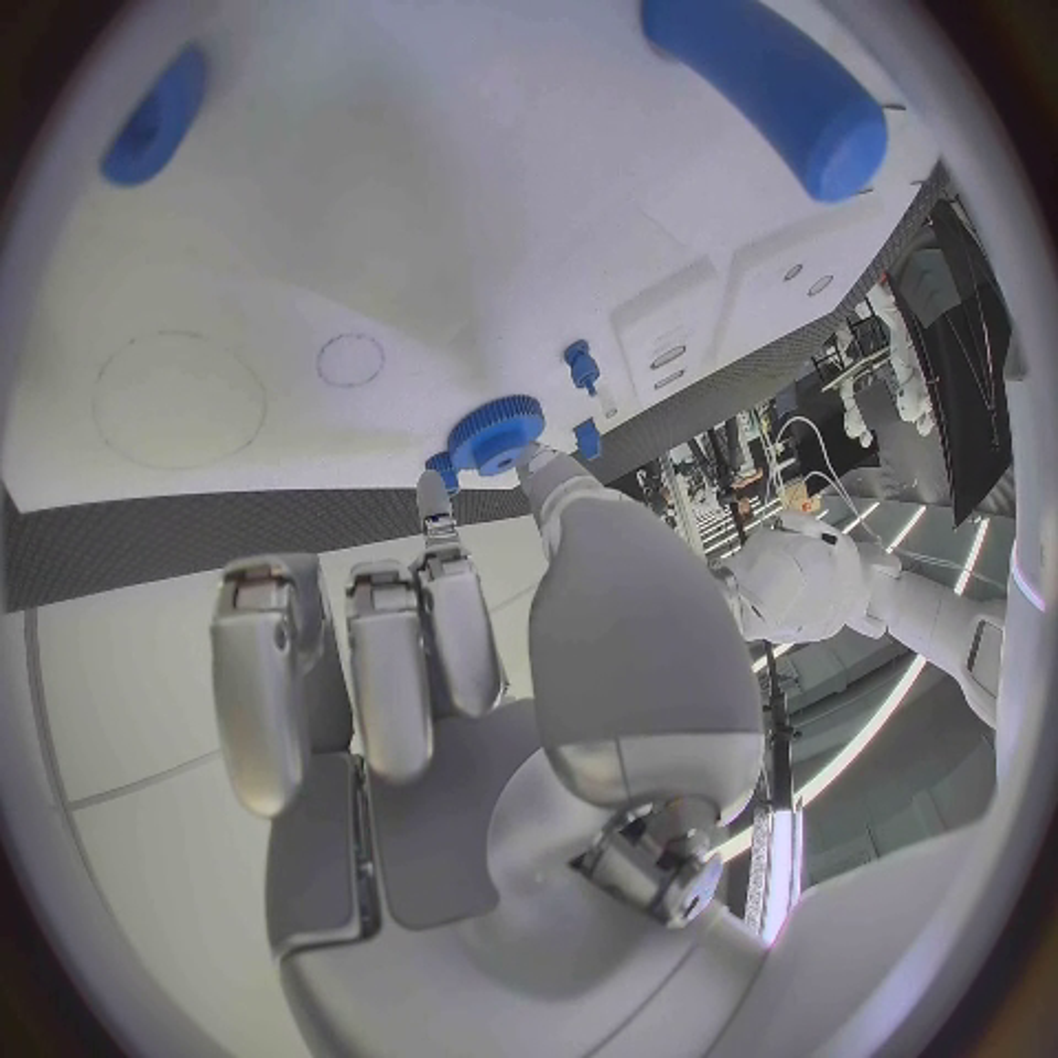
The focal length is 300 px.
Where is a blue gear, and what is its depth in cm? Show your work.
Location: (490, 439)
Opposite edges: (452, 459), (541, 414)
Size in pixels = √((541 − 452)² + (459 − 414)²) = 100 px
Physical size ≈ 5.5 cm
Distance = focal length × physical size ÷ size in pixels = 300 × 5.5 ÷ 100 = 16.5 cm
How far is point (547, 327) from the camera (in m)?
0.114
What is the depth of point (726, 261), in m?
0.096
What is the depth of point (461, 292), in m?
0.081
